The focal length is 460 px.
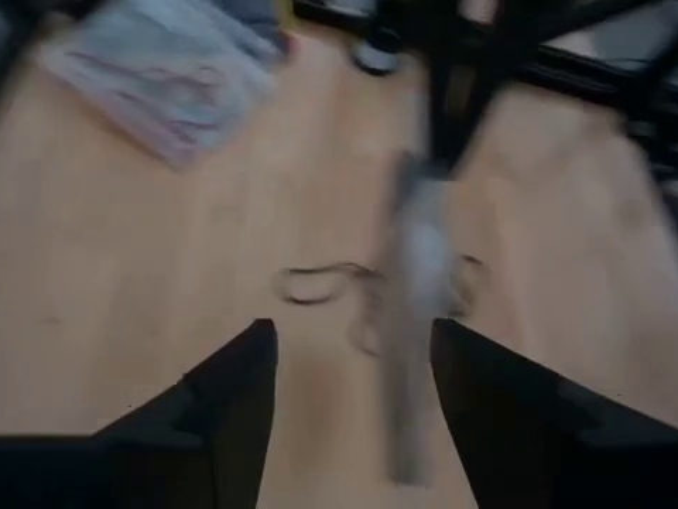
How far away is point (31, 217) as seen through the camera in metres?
0.329

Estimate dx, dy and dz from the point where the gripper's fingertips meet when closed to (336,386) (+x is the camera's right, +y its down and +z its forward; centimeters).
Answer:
(-0.6, 7.8, 23.0)

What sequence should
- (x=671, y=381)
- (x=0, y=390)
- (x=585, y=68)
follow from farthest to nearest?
(x=585, y=68) → (x=671, y=381) → (x=0, y=390)

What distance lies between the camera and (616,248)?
52.0 cm

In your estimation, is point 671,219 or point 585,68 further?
point 585,68

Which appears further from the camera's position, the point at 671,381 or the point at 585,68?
the point at 585,68

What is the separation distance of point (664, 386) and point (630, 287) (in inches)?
4.11

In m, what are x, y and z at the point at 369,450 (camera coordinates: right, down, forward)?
(0.021, 0.139, 0.325)

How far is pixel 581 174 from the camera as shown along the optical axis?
1.859 feet

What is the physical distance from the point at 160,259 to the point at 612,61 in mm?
687

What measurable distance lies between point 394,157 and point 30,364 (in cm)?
36.7

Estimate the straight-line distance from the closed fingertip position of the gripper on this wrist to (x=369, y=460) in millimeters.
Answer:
246

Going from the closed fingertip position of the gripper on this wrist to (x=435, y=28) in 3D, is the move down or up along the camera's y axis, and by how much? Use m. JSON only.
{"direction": "up", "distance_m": 0.092}

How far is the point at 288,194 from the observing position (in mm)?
414

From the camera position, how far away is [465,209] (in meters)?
0.475

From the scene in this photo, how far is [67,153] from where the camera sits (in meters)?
0.364

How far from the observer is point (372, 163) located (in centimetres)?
46.6

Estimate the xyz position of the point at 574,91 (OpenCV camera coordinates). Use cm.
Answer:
(32.4, -22.6, 64.7)

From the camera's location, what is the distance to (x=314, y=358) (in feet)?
1.135

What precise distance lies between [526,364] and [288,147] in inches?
15.32

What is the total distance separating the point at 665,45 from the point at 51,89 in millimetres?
719

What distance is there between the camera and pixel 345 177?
1.464 feet

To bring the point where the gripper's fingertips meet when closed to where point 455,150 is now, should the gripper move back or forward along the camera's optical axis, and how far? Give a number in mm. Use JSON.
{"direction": "forward", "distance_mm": 50}

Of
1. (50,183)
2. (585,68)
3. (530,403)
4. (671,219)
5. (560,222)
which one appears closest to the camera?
(530,403)

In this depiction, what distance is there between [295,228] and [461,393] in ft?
1.046

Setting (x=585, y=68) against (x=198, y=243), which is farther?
(x=585, y=68)

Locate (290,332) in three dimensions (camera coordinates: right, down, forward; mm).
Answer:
(-38, 60, 349)
